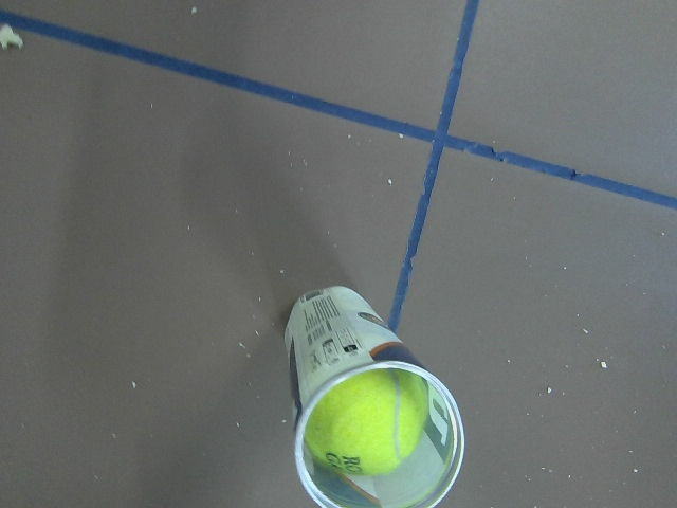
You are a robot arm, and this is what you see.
Query: How far does pixel (640, 274) lie from the point of view of this shot (inches)? No need to be exact. Just the number.
Result: 19
Query: From this vantage point, how far off is pixel (470, 98) (inches)? No need to be exact. Just the number.
Result: 16
Query: distance camera pixel (436, 92)
I need it in inches. No need to be exact. Just the number.
Result: 16
